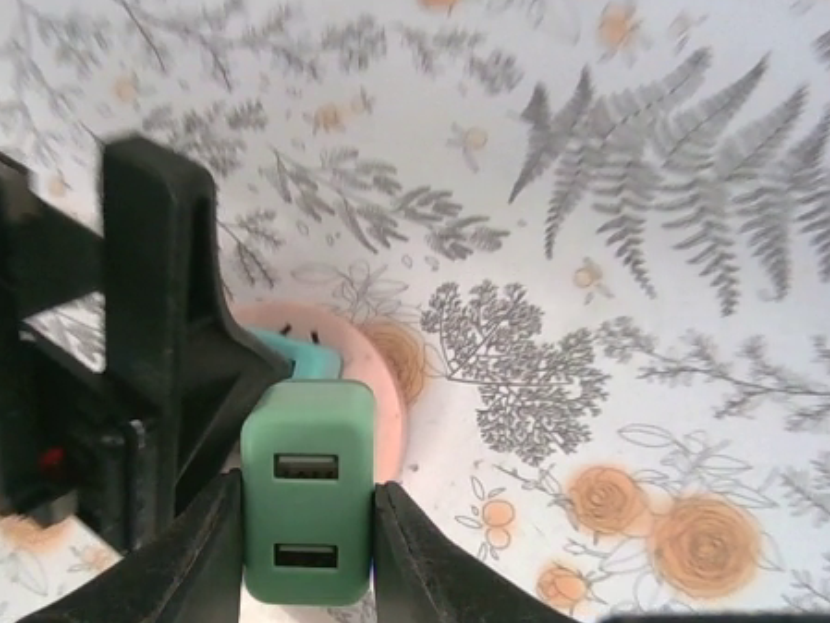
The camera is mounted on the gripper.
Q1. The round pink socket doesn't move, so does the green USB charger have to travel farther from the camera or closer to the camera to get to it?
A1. farther

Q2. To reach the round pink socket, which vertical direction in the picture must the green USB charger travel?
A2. up

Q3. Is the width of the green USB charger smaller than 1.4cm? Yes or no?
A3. no

